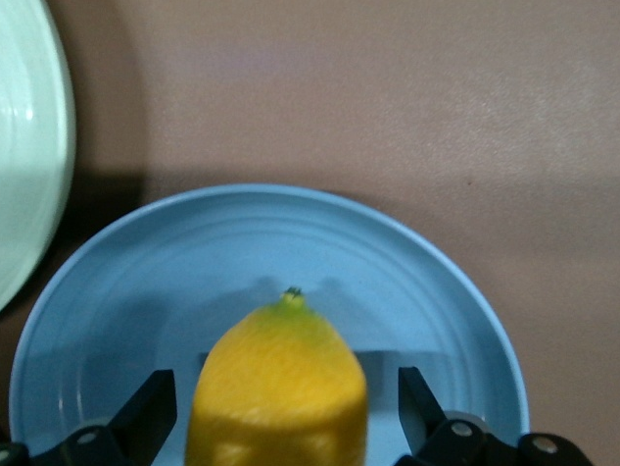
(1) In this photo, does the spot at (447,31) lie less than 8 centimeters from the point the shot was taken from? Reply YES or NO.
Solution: NO
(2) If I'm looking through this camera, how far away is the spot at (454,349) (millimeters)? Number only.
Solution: 149
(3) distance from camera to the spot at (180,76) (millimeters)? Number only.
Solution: 151
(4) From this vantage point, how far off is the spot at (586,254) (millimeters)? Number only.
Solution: 152
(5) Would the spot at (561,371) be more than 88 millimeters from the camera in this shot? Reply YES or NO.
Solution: YES
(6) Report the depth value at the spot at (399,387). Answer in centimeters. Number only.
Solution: 14.7
